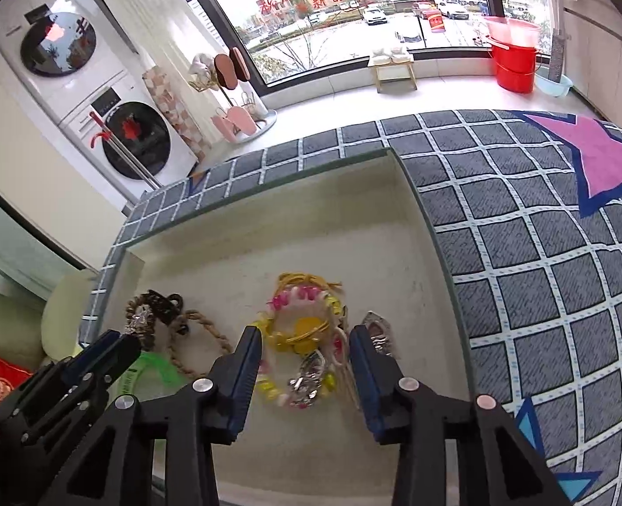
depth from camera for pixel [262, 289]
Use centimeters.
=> 18.6 cm
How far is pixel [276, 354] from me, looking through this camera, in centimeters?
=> 14.9 cm
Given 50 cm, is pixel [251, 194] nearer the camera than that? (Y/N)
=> Y
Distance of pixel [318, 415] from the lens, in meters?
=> 0.126 m
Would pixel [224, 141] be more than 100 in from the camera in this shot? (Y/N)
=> N
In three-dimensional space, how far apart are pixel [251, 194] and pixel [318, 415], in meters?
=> 0.164 m
